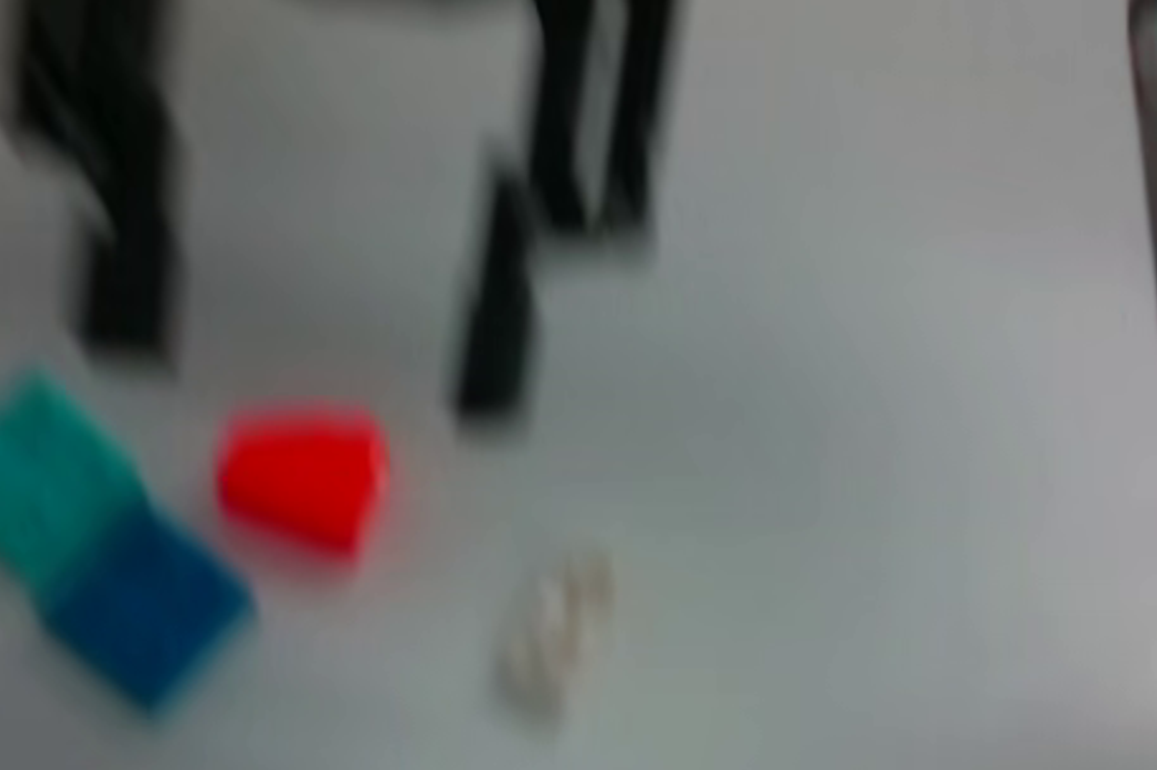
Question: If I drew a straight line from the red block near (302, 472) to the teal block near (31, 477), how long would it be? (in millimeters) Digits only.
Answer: 56

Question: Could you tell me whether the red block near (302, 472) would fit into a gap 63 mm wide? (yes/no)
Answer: yes

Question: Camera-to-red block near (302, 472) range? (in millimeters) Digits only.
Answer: 322

